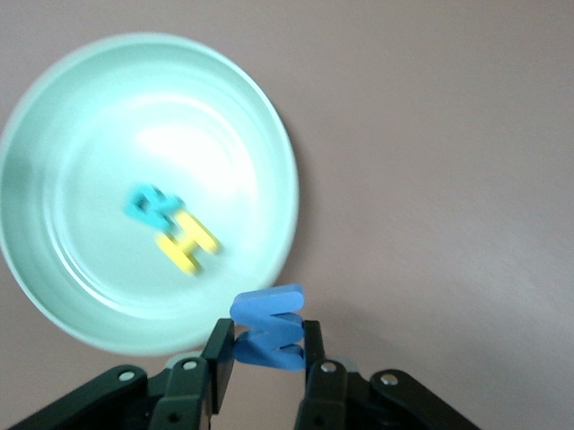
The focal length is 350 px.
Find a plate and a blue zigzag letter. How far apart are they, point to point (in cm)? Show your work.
Plate: at (156, 111), depth ≈ 23.9 cm
Blue zigzag letter: at (267, 345), depth ≈ 14.8 cm
Gap in the image plane ≈ 15.2 cm
Depth gap = 23.9 − 14.8 = 9.1 cm
Distance = √(gap in the image plane² + depth gap²) = √(15.2² + 9.1²) = 17.7 cm
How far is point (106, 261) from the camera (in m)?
0.24
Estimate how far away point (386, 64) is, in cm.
23.0
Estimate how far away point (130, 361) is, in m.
0.24
